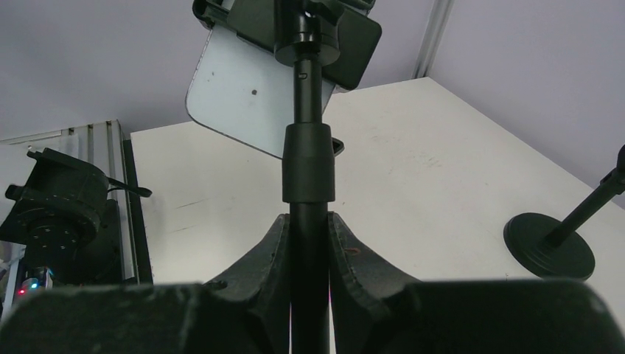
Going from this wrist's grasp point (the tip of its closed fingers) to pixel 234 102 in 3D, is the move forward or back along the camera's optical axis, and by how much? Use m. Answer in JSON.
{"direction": "forward", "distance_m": 0.022}

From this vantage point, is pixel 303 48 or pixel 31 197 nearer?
pixel 303 48

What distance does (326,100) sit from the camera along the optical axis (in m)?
0.17

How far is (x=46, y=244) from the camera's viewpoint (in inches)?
12.35

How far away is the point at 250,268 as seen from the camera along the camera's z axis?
0.273ft

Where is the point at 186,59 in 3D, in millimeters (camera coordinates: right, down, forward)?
(-220, -221, 595)

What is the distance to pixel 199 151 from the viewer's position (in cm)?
54.7

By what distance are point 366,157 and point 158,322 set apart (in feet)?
1.80

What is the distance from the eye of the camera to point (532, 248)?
42.9 cm

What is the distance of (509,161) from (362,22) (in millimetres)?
563

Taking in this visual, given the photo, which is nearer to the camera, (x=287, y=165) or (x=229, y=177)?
(x=287, y=165)

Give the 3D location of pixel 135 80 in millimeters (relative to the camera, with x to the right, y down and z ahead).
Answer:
(-306, -176, 579)

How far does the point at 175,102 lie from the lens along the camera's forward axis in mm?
633

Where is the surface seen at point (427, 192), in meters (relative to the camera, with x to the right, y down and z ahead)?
(0.200, 0.023, 0.513)

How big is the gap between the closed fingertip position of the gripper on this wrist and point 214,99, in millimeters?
79

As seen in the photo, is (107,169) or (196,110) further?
(107,169)

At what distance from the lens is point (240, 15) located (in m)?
0.15

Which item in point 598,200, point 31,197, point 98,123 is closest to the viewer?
point 31,197

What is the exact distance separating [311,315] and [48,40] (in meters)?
0.60

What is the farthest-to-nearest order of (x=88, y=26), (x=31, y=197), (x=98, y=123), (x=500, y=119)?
(x=500, y=119)
(x=98, y=123)
(x=88, y=26)
(x=31, y=197)

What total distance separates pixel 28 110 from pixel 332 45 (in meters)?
0.62

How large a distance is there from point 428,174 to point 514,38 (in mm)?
357

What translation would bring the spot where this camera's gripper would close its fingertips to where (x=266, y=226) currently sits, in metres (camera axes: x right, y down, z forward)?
(-0.052, 0.050, 0.293)

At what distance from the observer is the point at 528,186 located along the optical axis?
1.773 ft

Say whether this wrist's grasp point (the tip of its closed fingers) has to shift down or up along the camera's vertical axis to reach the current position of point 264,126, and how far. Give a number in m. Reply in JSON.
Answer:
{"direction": "up", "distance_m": 0.046}

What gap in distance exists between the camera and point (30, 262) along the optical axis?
1.069ft

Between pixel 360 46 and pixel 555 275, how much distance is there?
1.417 feet
